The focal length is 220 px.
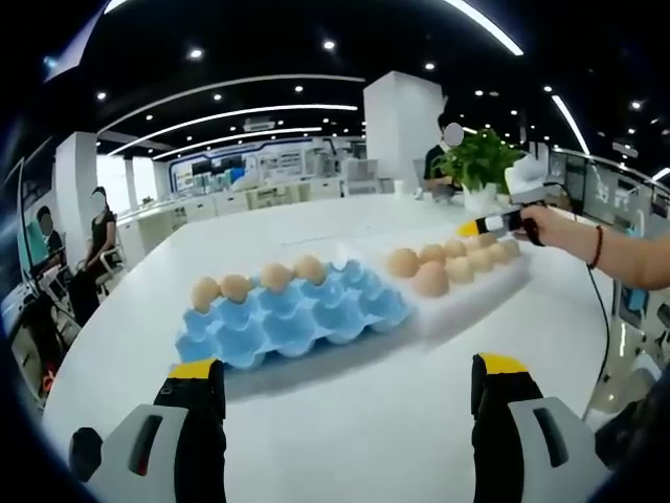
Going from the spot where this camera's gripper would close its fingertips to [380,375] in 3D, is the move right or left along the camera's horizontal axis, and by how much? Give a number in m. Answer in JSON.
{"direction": "right", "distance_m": 0.035}

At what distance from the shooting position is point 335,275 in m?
0.276

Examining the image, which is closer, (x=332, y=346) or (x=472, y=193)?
(x=332, y=346)

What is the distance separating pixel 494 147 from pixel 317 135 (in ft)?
20.055

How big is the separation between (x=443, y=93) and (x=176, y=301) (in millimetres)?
4749

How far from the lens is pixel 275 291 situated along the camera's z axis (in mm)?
245

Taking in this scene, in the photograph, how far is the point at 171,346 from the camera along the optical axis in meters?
0.195

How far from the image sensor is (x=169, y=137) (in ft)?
13.610

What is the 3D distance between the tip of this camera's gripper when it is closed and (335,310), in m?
0.099

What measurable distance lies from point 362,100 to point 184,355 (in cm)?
597.5

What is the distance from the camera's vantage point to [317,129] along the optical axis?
5.898 meters

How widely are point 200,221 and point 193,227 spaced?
123 mm

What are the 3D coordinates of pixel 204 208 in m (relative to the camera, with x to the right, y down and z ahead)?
(-1.689, -0.591, 2.293)

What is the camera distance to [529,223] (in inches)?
10.98

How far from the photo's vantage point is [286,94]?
3828mm

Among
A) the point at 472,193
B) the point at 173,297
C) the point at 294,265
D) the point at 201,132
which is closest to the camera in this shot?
the point at 294,265

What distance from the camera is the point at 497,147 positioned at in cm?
60.3

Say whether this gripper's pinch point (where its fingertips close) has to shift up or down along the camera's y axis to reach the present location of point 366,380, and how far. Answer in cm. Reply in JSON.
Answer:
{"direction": "down", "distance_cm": 5.7}

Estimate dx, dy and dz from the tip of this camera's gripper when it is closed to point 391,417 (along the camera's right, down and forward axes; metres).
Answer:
(0.039, 0.072, 0.010)

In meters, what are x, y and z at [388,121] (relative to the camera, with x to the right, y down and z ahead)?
(0.759, -2.247, 3.153)

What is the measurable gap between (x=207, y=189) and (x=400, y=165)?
4.663 metres

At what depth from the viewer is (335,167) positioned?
3.548 meters

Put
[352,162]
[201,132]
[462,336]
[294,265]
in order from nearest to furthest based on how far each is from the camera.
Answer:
[462,336] < [294,265] < [352,162] < [201,132]

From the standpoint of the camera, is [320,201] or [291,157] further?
[291,157]

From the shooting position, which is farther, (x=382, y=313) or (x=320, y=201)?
(x=320, y=201)

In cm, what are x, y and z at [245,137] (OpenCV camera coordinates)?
(-275.6, -334.6, 520.5)

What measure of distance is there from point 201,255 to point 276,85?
452.4 cm
